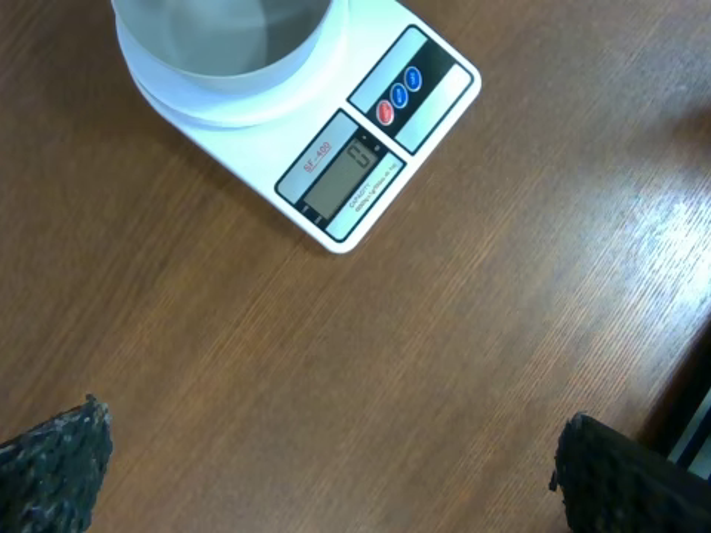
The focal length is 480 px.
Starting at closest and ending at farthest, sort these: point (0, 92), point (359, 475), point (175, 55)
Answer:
1. point (175, 55)
2. point (359, 475)
3. point (0, 92)

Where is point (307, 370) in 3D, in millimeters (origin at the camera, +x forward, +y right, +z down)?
(307, -31, 67)

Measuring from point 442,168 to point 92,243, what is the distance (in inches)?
9.36

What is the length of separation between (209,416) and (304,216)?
0.14m

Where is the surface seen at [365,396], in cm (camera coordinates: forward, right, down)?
(30.7, 0.6, 8.3)

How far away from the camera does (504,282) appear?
0.32 m

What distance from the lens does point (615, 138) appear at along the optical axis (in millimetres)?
330

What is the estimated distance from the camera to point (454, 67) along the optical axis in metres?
0.31

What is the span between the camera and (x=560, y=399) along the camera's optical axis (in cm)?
31.1

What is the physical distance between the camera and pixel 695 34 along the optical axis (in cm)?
34.0

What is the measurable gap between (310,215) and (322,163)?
0.03 meters

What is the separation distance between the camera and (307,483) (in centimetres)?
30.0

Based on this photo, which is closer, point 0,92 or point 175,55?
point 175,55

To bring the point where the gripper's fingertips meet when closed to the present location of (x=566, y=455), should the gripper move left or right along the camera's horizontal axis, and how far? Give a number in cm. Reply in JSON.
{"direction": "right", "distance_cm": 4.6}

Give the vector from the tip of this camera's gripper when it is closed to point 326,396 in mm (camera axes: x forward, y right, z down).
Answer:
(211, -15, 49)

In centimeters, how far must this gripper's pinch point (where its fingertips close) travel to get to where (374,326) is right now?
21.7

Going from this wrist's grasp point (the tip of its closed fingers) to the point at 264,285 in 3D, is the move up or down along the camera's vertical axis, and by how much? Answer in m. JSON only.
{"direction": "up", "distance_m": 0.022}

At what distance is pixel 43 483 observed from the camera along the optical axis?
7.2cm

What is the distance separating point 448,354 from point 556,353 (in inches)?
2.77

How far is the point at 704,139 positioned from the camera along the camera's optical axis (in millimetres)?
332

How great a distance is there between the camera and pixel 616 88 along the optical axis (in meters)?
0.33

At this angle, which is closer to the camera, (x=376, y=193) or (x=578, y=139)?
(x=376, y=193)

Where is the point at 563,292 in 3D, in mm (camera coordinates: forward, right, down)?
(318, 136, 17)

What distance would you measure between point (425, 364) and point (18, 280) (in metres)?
0.27

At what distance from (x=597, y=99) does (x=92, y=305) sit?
366 millimetres

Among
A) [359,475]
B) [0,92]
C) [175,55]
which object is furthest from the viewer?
[0,92]

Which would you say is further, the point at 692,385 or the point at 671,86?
the point at 671,86
